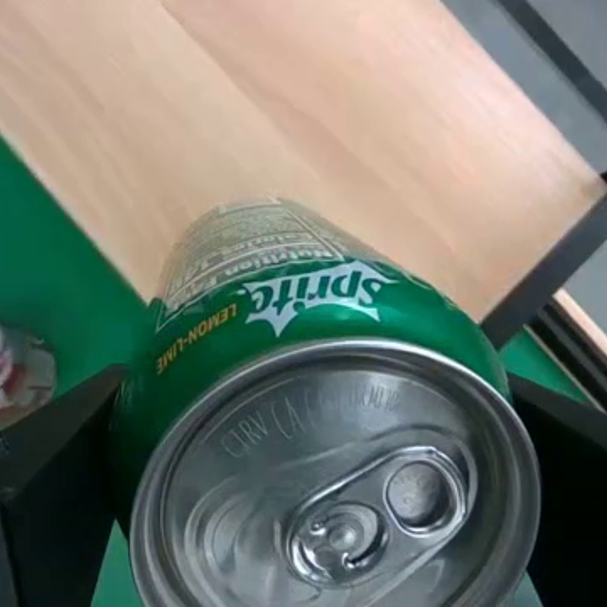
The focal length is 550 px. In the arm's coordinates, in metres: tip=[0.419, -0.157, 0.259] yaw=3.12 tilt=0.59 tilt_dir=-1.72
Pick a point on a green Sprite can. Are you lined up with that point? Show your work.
Green Sprite can: at (324, 457)
Spot straight below the gripper: (316, 392)
Error right in the image ≈ -0.007 m
Error up in the image ≈ -0.010 m
Image right, in the arm's axes = (cos(yaw), sin(yaw)) = (cos(3.12), sin(3.12)) = (-1.000, 0.022)
Image up, in the arm's axes = (-sin(yaw), cos(yaw)) = (-0.022, -1.000)
Move = error right × image right + error up × image up = -0.007 × (-1.000, 0.022) + (-0.010) × (-0.022, -1.000) = (0.007, 0.010) m
Target = tip + move = (0.419, -0.157) + (0.007, 0.010) = (0.426, -0.147) m
Distance to move = √(0.007² + 0.010²) = 0.012 m
Lined up (within 0.02 m)? 0.012 < 0.02, so yes
